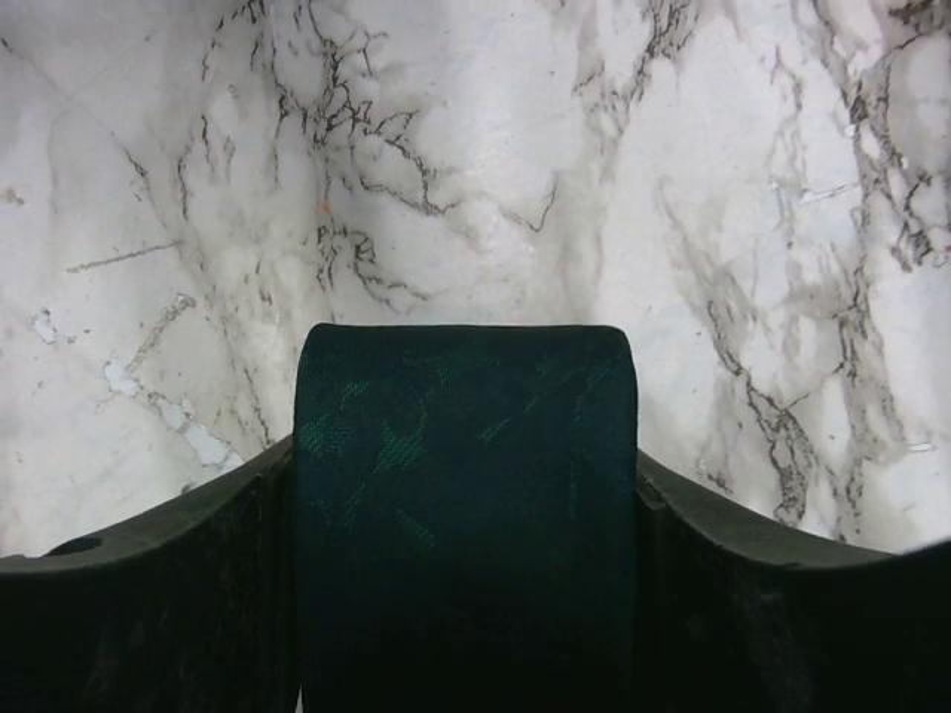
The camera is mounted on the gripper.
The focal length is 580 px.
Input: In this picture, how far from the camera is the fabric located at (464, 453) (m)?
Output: 0.100 m.
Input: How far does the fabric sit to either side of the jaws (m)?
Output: Right by 0.003 m.
